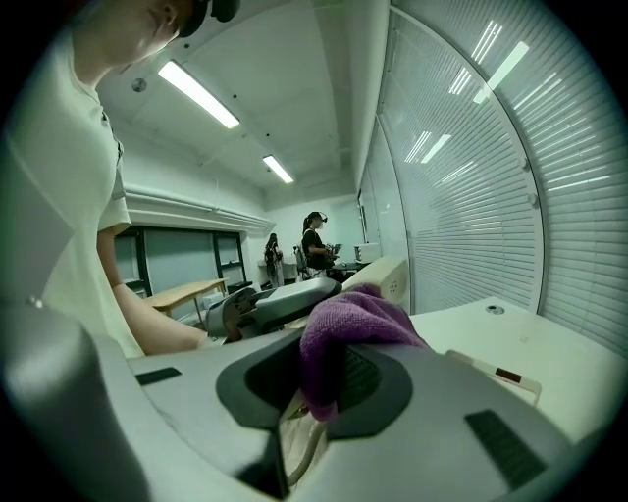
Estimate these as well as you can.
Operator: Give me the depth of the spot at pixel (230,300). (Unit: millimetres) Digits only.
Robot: 142
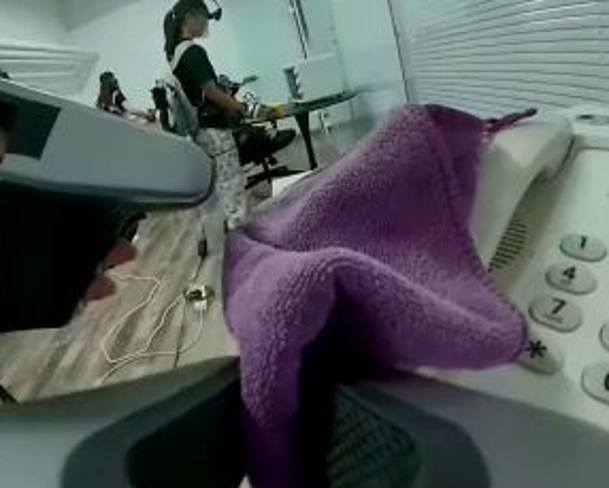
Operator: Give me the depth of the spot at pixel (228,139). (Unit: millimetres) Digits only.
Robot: 1883
